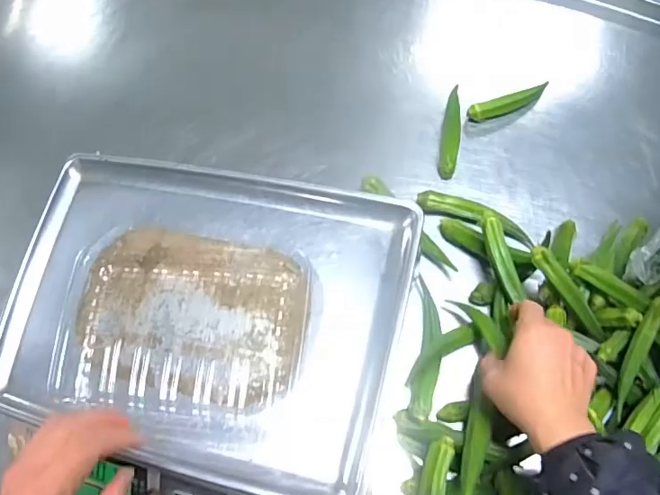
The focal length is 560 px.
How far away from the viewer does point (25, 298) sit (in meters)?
0.438

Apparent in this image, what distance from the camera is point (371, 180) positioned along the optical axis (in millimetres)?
570

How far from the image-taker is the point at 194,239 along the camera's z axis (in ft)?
1.480

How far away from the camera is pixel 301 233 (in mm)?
446

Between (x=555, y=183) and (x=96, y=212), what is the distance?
47.6 cm

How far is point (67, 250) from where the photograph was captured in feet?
1.494

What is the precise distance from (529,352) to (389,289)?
0.115m

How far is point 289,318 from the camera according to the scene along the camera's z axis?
416 mm

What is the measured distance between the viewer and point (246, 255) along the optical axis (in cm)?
44.2

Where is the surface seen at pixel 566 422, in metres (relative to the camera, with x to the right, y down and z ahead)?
(0.166, 0.119, 0.348)

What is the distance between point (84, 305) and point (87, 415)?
166mm

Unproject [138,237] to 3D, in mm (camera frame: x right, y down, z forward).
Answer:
(-164, -13, 456)

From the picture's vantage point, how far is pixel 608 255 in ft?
1.679

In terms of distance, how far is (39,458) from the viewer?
9.92 inches

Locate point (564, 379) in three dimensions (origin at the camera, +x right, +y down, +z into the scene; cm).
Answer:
(17.0, 9.3, 36.9)
